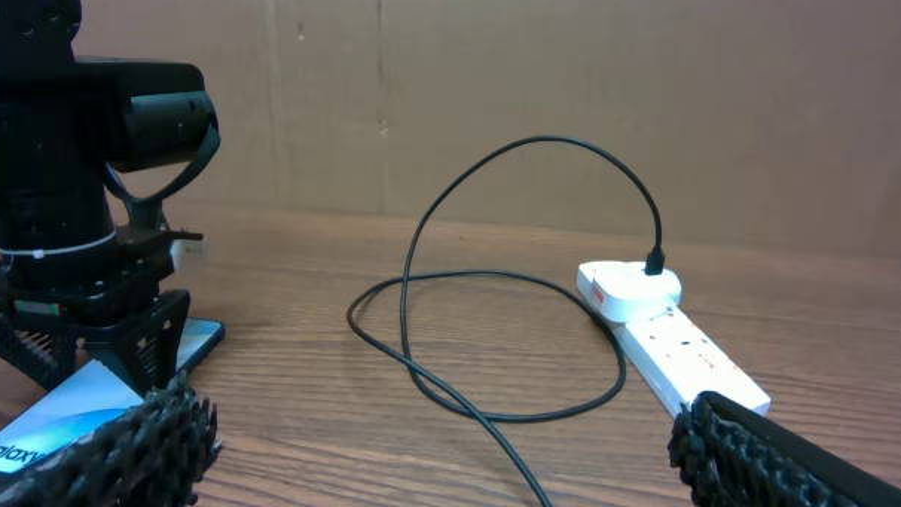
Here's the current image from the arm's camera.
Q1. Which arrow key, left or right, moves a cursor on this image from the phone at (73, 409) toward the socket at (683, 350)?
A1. Right

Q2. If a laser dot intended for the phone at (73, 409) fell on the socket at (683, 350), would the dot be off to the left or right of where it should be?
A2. Right

